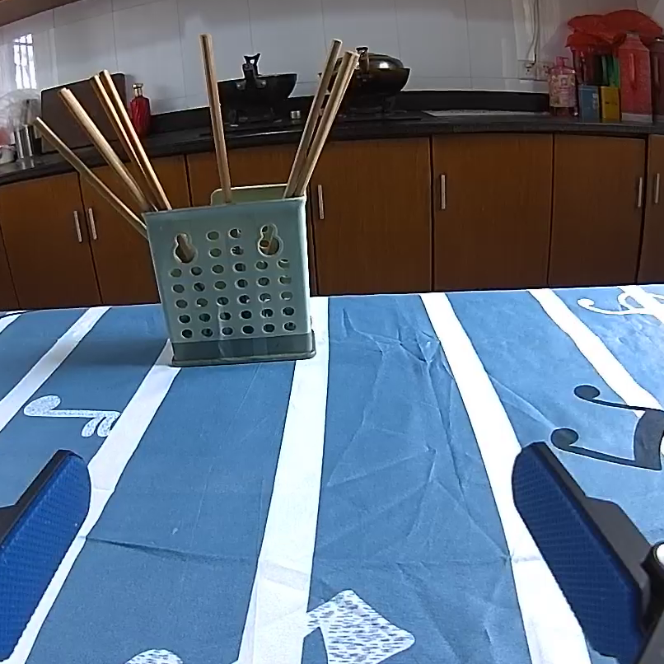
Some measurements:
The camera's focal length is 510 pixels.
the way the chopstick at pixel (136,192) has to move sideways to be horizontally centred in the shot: right.
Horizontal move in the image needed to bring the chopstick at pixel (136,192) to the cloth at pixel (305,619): right.
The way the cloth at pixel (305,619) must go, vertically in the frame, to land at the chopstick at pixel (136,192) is up.
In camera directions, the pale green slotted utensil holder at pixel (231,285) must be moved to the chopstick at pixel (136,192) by 7.2cm to the left, 7.2cm up and 3.7cm back.
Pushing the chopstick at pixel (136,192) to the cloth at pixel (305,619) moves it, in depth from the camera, closer
